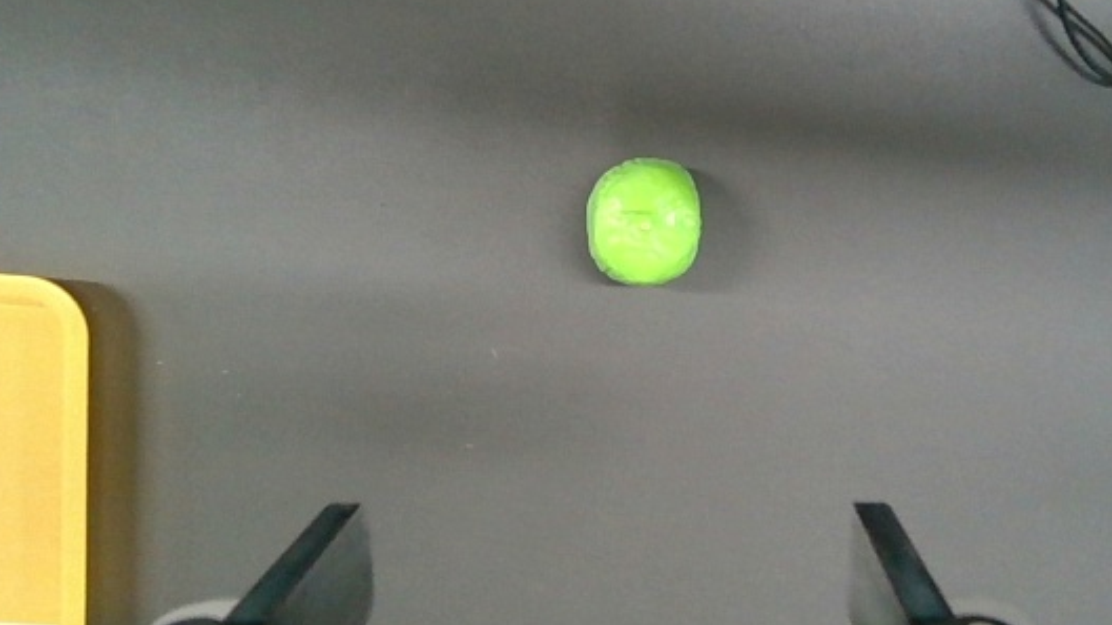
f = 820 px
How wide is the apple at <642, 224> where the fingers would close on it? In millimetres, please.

approximately 64 millimetres

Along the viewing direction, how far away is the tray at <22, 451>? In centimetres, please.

approximately 52.5 centimetres

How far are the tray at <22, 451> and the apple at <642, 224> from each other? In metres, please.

approximately 0.439 metres

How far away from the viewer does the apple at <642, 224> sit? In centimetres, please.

approximately 43.6 centimetres

